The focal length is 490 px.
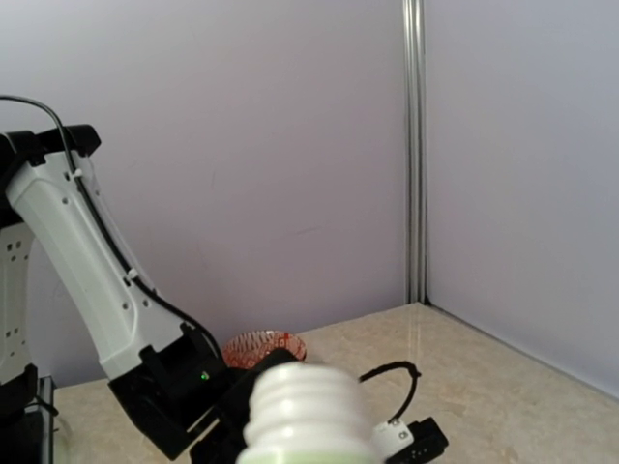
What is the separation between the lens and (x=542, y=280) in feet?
2.446

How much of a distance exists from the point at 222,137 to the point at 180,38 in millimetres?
176

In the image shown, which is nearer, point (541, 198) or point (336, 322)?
point (541, 198)

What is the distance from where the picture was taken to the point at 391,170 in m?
0.975

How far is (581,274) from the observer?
673 millimetres

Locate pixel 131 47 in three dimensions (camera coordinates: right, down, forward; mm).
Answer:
(-268, -285, 713)

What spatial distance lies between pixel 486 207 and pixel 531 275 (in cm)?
14.7

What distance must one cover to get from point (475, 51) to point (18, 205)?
2.440ft

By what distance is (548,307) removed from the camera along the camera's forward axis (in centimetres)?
73.9

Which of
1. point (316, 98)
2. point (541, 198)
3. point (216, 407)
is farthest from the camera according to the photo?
point (316, 98)

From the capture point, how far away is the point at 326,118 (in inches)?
34.91

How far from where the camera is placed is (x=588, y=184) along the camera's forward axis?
64.3cm

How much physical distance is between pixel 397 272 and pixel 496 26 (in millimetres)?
525

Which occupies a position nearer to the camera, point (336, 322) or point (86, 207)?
point (86, 207)

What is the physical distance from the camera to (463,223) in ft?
2.953

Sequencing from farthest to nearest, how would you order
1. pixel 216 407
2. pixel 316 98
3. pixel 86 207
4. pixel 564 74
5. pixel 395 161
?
pixel 395 161
pixel 316 98
pixel 564 74
pixel 86 207
pixel 216 407

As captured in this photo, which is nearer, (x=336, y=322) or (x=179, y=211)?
(x=179, y=211)

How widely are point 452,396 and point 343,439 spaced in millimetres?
643

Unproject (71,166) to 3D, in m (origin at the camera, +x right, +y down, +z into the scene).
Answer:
(-0.186, -0.052, 0.369)

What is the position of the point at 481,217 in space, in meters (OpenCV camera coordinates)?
(0.316, -0.028, 0.856)

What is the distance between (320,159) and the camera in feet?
2.951

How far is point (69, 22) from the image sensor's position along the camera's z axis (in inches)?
26.07

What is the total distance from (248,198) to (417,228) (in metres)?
0.370
